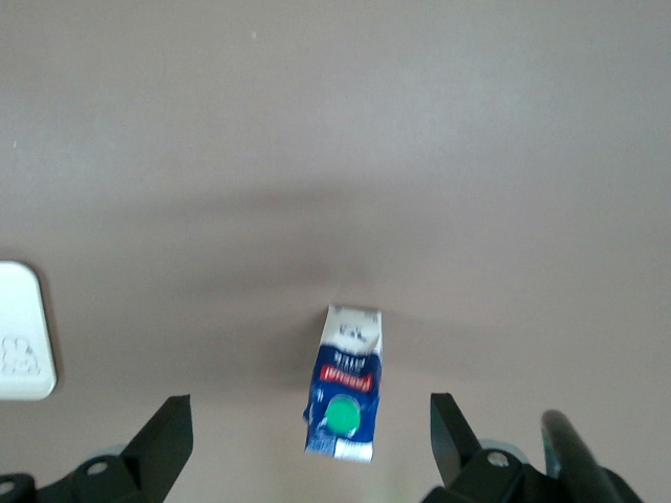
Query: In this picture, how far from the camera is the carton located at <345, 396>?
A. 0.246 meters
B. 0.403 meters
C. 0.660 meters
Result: B.
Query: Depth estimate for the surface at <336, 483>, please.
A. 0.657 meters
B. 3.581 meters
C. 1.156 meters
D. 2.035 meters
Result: A.
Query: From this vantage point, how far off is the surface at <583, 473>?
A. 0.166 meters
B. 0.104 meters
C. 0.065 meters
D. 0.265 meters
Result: B.
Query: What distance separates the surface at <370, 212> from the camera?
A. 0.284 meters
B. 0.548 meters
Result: B.
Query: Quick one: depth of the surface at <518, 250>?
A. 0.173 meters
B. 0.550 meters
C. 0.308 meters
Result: B.
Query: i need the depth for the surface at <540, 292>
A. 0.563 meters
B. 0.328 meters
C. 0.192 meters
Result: A.
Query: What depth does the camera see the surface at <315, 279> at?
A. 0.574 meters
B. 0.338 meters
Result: A.
